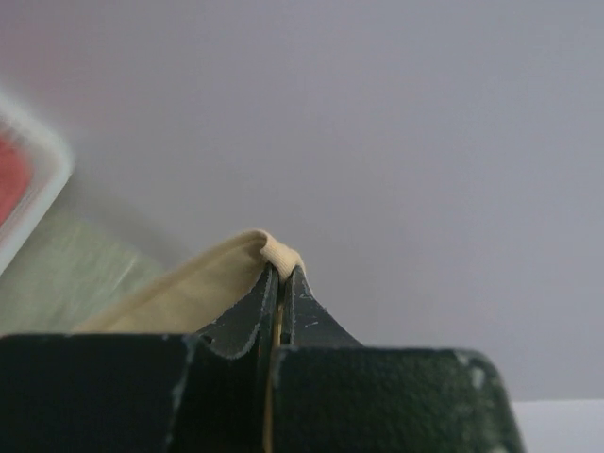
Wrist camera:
(1) How far from the camera would you say pixel <511, 58> is? No need to be exact.
Solution: ~27 cm
(2) Guess how far pixel <387, 80> is from the lens. No need to be exact.
Solution: ~29 cm
(3) Looking at this photo, what's the depth of pixel <297, 305>? No need to be exact.
Solution: ~10 cm
(4) Is pixel <295, 13> less than 20 cm from the camera? Answer yes or no.
Solution: No
(5) Quick one: depth of pixel <584, 335>? No need to be exact.
Solution: ~54 cm
(6) what is distance of pixel <589, 75> to the camera
No need to be exact.
Solution: ~27 cm
(7) I want to know how far pixel <508, 381> is from the camera. No need to be exact.
Solution: ~72 cm
